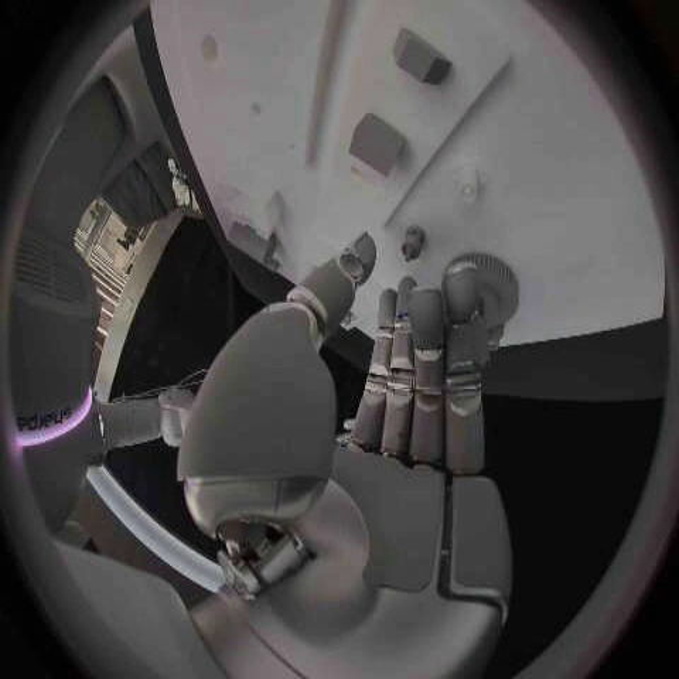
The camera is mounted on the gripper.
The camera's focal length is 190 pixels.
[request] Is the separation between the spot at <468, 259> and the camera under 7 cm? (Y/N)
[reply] N
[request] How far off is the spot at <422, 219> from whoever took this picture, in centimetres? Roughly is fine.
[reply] I'd say 11 cm.
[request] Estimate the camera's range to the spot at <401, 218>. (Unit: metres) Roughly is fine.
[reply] 0.12 m.
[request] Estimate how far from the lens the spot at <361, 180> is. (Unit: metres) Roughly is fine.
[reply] Close to 0.10 m.
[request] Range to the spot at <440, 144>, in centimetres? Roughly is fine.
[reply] The spot at <440, 144> sits about 6 cm away.
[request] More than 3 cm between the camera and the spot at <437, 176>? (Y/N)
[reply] Y
